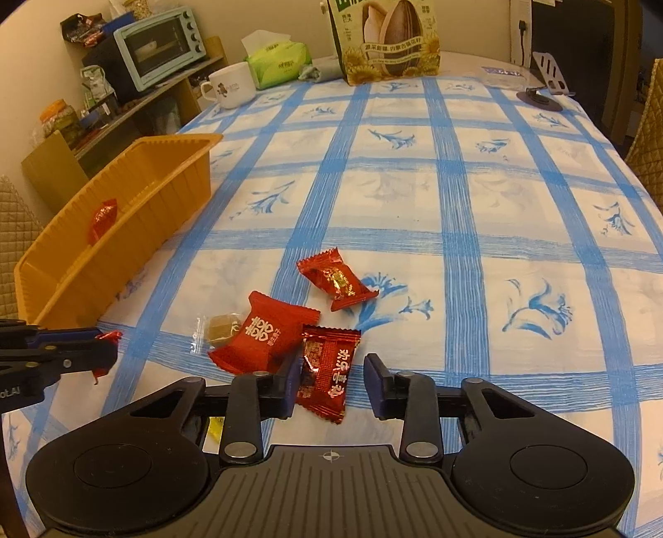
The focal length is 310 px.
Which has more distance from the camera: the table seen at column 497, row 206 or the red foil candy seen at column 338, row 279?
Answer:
the table
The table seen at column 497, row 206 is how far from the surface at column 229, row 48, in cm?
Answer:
about 141.2 centimeters
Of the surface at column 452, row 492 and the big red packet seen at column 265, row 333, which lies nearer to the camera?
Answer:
the surface at column 452, row 492
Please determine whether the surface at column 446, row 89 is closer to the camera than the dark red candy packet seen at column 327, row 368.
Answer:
nope
